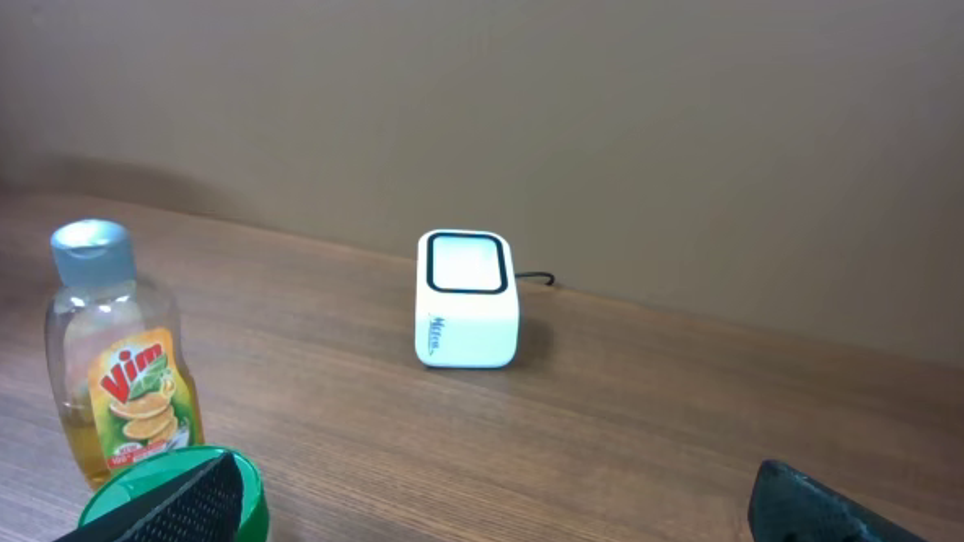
finger-to-yellow bottle gap (inches): 10.2
